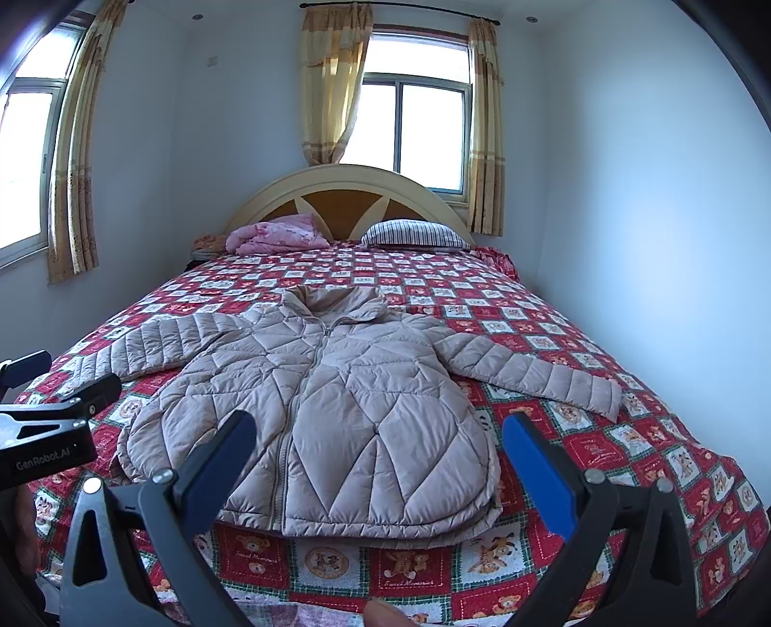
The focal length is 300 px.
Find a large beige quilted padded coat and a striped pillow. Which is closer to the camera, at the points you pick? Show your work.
Large beige quilted padded coat: at (373, 447), depth: about 28.1 cm
Striped pillow: at (394, 231), depth: about 160.3 cm
Compare the depths: 28.1 < 160.3
Closer: large beige quilted padded coat
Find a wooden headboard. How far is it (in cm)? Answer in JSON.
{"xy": [349, 199], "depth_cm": 183.0}
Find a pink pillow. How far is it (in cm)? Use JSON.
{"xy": [287, 234], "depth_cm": 150.5}
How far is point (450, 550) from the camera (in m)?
0.224
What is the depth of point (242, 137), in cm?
165.2
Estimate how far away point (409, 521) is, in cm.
21.8
